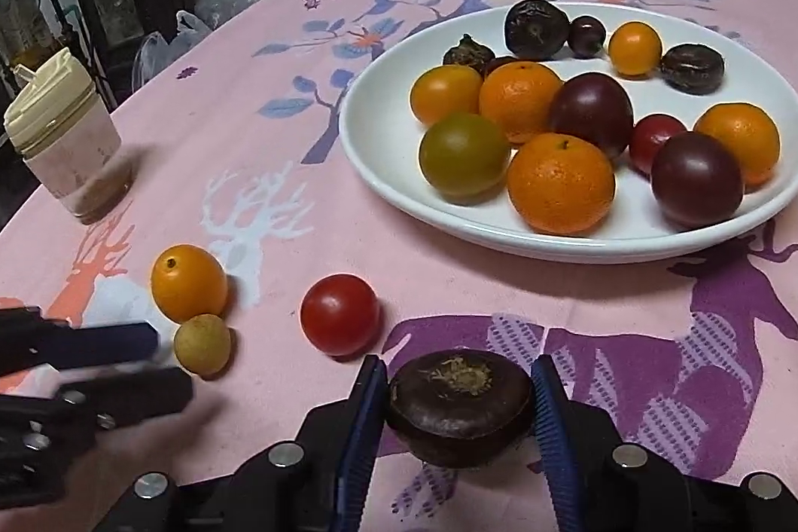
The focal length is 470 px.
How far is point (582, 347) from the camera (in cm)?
16.1
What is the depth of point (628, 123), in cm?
19.3
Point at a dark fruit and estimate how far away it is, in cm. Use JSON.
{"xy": [697, 175], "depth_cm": 15.6}
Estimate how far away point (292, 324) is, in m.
0.189
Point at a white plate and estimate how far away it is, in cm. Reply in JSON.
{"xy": [379, 130], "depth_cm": 24.5}
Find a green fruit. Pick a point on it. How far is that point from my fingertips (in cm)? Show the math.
Where the fingertips would meet: at (463, 379), depth ≈ 12.9 cm
Green fruit: at (463, 151), depth ≈ 19.2 cm
Forward = object depth − fingertip depth = 19.2 − 12.9 = 6.3 cm
Right of the fingertips ≈ 0.0 cm
Down from the fingertips ≈ -7.8 cm
Distance = √(forward² + right² + down²) = √(6.3² + 0.0² + (-7.8)²) = 10.0 cm
